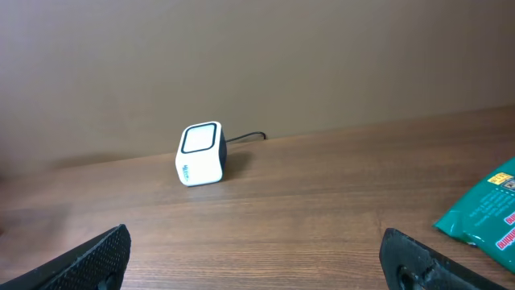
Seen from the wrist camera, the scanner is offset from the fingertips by 0.107 metres to the left.
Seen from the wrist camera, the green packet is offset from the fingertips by 0.242 metres to the right.
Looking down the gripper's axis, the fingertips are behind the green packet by 0.148 metres.
